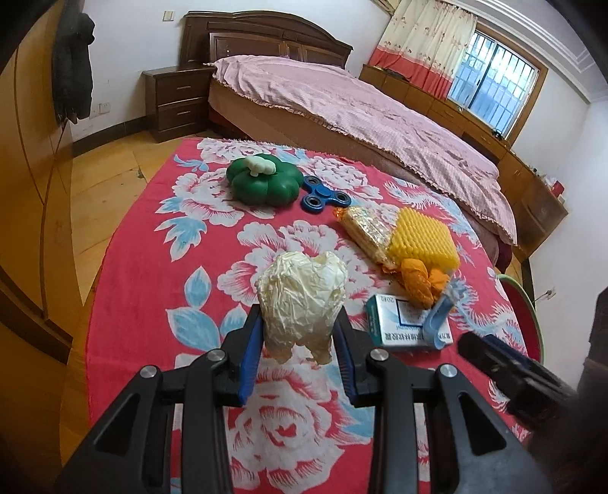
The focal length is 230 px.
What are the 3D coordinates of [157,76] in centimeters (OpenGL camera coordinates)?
(-87.3, 106.2, -90.9)

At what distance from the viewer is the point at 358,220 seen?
25.4 cm

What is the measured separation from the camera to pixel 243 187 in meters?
0.244

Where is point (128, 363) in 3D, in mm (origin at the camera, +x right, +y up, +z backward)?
(-127, -82, -123)

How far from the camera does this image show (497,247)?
0.644 meters

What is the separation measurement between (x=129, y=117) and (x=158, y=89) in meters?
0.446

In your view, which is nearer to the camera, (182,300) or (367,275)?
(182,300)

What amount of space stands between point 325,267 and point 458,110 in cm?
333.9

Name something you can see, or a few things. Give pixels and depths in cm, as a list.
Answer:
- worktop (159, 243): 19.5 cm
- pink bed (342, 103): 97.9 cm
- crumpled paper ball (301, 300): 9.9 cm

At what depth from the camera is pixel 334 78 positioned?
1614 mm

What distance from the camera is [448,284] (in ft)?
0.625

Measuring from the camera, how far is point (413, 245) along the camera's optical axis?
0.744 feet

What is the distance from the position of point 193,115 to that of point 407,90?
2687 mm

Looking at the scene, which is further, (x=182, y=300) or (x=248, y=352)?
(x=182, y=300)

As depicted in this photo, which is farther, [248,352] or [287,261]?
[287,261]

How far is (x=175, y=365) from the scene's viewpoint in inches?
5.33

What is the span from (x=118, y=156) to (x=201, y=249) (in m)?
1.556

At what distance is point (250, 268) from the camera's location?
0.677 feet
